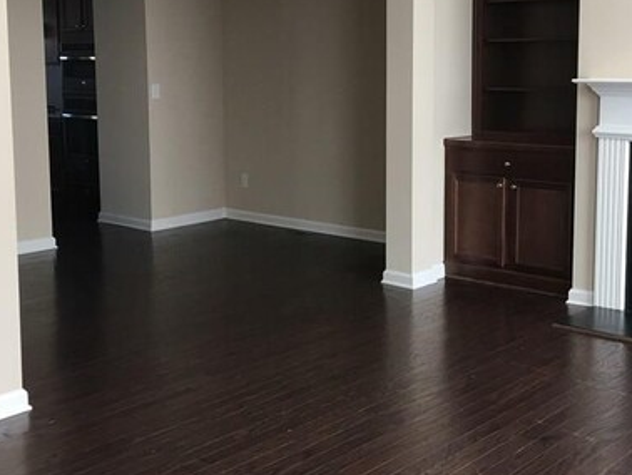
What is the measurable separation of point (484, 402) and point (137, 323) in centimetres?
202

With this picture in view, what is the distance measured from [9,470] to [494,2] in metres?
3.90

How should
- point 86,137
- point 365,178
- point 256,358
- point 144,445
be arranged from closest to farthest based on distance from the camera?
point 144,445 < point 256,358 < point 365,178 < point 86,137

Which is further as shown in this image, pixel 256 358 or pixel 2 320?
pixel 256 358

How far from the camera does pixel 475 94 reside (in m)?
5.64

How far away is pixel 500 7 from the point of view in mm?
5576

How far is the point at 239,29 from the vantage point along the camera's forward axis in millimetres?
7470

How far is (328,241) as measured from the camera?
22.5 ft

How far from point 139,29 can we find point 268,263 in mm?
2358

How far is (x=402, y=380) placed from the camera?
3916 millimetres

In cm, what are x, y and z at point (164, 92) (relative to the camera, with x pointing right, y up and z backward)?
(-124, 119, -733)

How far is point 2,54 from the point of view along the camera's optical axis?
3.41 m

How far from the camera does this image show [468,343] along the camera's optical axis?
14.4 ft

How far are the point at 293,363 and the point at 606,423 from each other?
143 cm

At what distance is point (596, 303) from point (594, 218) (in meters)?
0.47

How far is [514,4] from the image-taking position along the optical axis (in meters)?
5.53

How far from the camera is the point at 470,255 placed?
5.59 meters

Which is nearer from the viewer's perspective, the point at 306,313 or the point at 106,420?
the point at 106,420

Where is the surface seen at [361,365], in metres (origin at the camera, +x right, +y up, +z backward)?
(0.21, -0.58, -4.11)

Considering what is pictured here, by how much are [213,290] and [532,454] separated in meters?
2.75

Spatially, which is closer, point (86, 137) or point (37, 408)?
point (37, 408)

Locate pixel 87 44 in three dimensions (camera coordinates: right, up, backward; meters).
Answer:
(-2.11, 1.79, -8.28)

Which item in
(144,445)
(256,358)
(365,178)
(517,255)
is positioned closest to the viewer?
(144,445)
